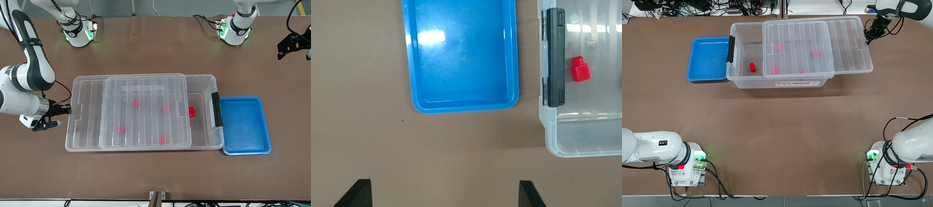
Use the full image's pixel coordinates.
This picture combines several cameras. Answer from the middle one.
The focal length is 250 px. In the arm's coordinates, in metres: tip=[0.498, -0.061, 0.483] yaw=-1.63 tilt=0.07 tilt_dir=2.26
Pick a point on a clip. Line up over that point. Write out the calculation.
Clip: at (554, 56)
Spot straight below the gripper: (466, 99)
Error right in the image ≈ 0.164 m
Error up in the image ≈ 0.098 m
Image right, in the arm's axes = (cos(yaw), sin(yaw)) = (cos(-1.63), sin(-1.63)) = (-0.059, -0.998)
Image up, in the arm's axes = (-sin(yaw), cos(yaw)) = (0.998, -0.059)
Move = error right × image right + error up × image up = 0.164 × (-0.059, -0.998) + 0.098 × (0.998, -0.059) = (0.088, -0.169) m
New position = tip + move = (0.498, -0.061) + (0.088, -0.169) = (0.586, -0.230) m
Distance to move = √(0.088² + (-0.169)²) = 0.191 m
Lined up before the move (within 0.02 m)? 0.191 ≥ 0.02, so no
